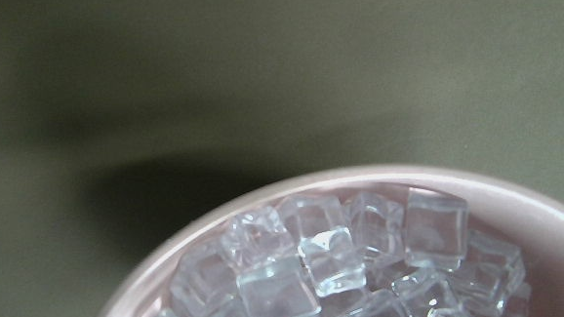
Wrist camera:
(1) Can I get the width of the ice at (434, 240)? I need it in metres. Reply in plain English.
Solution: A grasp on the ice at (434, 240) requires a jaw opening of about 0.022 m.
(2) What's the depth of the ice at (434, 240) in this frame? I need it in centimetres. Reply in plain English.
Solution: The camera sees the ice at (434, 240) at a depth of 16.6 cm.
